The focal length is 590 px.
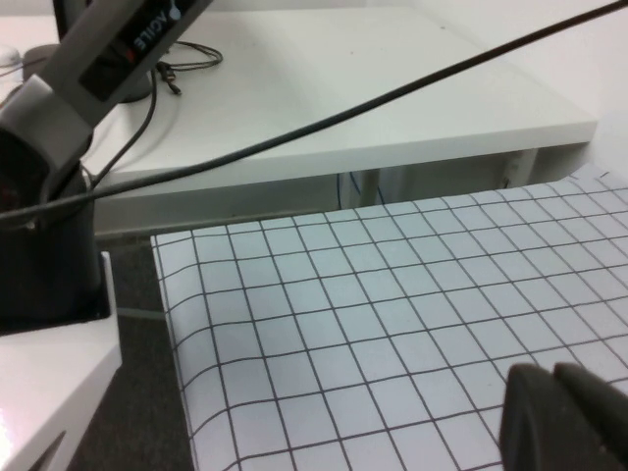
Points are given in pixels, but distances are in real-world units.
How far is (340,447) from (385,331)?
137 mm

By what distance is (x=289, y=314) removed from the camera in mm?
553

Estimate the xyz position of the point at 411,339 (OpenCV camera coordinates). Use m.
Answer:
(0.095, 0.087, 0.534)

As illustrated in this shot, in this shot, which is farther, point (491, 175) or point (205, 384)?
point (491, 175)

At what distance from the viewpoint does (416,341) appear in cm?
53.2

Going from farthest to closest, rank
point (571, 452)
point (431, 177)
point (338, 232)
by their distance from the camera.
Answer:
point (431, 177), point (338, 232), point (571, 452)

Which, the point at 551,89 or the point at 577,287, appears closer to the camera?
the point at 577,287

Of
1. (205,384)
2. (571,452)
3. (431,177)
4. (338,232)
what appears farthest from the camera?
(431,177)

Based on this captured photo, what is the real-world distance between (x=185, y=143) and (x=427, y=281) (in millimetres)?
347

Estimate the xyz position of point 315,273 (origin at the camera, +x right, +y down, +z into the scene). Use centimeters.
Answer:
(0.9, 3.1, 60.1)

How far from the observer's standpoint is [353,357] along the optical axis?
51.2 cm

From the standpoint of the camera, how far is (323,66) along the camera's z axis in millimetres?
962

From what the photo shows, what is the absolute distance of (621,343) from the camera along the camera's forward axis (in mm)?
547

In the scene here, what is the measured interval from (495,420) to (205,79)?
644mm

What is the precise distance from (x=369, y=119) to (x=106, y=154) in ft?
1.135

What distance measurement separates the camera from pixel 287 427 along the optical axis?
447mm

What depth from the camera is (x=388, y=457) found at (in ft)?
1.420

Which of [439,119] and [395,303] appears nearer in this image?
[395,303]

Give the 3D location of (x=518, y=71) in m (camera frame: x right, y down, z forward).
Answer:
(0.345, -0.279, 0.972)

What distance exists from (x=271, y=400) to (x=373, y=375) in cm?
8.9

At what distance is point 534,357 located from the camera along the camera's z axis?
52.9cm

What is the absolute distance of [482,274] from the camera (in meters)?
0.617

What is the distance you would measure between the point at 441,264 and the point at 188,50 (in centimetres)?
58.7
